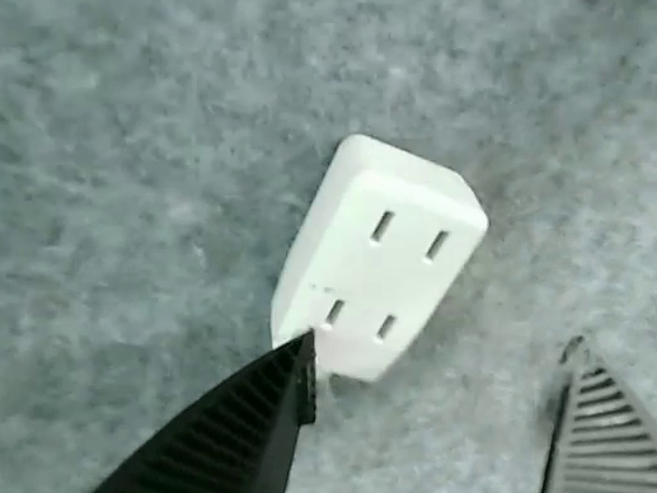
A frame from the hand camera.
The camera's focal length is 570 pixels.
1. From this vantage point, how far off is point (151, 407) in m?
0.145 m
2. Where along the depth axis is the white plastic outlet block at (380, 254), counting from the camera in m?
0.108 m
3. How far is point (630, 441) from me, looking through this camera in m?
0.087 m
4. Let me know the depth of point (230, 418). Use m.
0.100 m
5. please estimate depth for point (646, 469)
Use m.
0.081 m
6. distance from the white plastic outlet block at (380, 254) to point (409, 130) in m?
0.028 m
